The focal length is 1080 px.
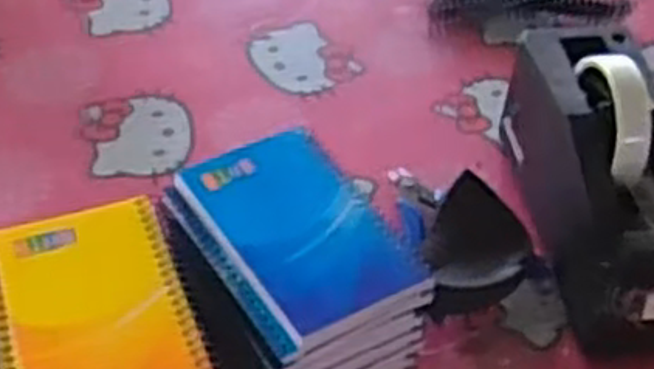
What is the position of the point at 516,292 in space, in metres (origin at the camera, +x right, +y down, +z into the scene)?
(0.116, 0.066, 0.657)

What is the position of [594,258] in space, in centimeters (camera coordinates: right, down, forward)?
(15.4, 4.2, 61.7)

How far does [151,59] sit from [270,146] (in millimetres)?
219

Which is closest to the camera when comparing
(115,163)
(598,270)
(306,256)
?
(306,256)

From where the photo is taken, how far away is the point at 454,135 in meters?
0.75

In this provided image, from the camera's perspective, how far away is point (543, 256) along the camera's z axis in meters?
0.67

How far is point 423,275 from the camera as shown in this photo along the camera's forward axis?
21.74 inches

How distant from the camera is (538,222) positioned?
67.9cm

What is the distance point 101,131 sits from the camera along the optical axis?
738mm

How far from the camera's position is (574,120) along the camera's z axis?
2.109 ft

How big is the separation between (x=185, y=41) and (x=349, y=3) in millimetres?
136

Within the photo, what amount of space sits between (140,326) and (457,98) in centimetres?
34.7

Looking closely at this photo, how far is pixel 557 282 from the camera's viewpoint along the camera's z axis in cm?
65.8

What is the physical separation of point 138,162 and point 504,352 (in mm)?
271

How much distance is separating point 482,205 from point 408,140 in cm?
10.0

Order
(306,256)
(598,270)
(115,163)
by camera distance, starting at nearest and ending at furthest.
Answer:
(306,256)
(598,270)
(115,163)

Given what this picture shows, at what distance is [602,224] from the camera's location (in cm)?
61.8

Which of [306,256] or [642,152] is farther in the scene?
[642,152]

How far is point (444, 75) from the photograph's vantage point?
80.6 cm

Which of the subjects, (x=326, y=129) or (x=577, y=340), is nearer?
(x=577, y=340)

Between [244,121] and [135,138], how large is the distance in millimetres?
74

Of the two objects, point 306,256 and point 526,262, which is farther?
point 526,262

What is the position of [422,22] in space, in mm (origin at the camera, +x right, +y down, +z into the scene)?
(75, -127, 850)
